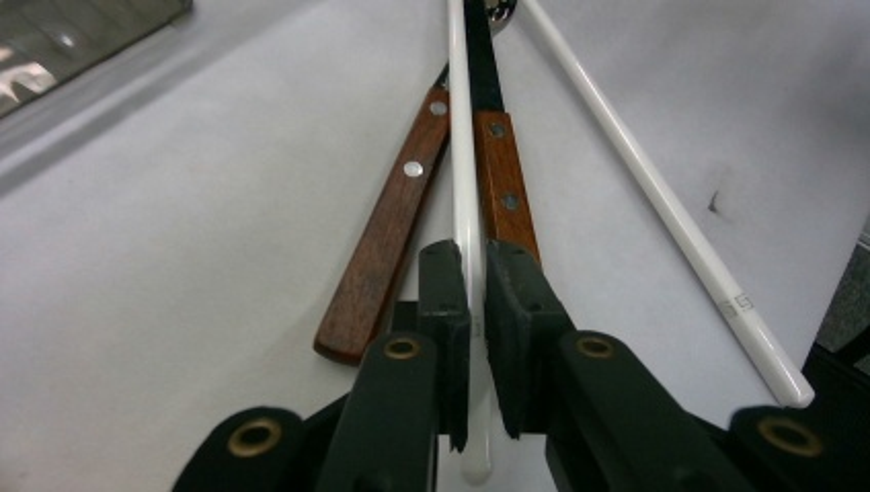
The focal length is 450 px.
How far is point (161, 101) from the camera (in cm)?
15.7
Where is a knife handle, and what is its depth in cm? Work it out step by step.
Position in the image: (353, 318)
Edge pixels: (369, 216), (410, 234)
Span in the image = √((410 - 369)² + (234 - 216)²) = 45 px
Actual span ≈ 1.3 cm
Distance from the camera = focal length · actual span / span in the image = 450 · 1.3 / 45 = 13.0 cm
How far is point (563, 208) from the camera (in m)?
0.151
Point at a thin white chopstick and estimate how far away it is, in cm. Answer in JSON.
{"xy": [784, 378], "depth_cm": 12.5}
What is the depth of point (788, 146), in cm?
17.0
